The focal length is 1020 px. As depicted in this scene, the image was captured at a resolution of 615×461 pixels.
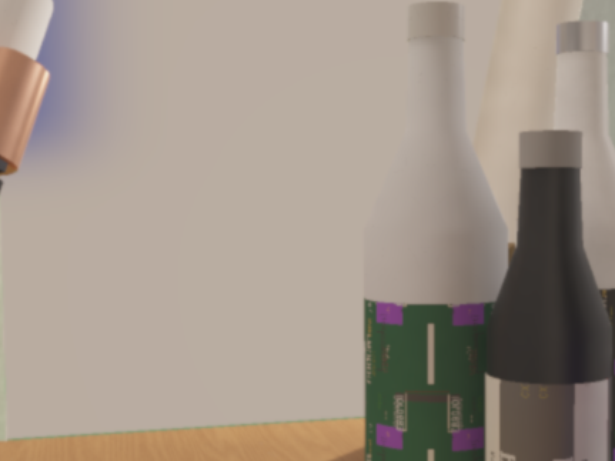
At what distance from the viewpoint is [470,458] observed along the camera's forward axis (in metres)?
0.501

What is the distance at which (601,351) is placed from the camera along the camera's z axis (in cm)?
45.9

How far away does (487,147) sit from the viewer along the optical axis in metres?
0.755

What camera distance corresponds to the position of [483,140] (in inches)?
29.92

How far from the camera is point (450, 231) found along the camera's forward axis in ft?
1.627

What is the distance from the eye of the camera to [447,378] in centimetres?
49.7

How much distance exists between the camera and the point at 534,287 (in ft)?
1.516

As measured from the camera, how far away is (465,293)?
49.8 cm

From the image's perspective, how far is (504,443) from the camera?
1.530 feet
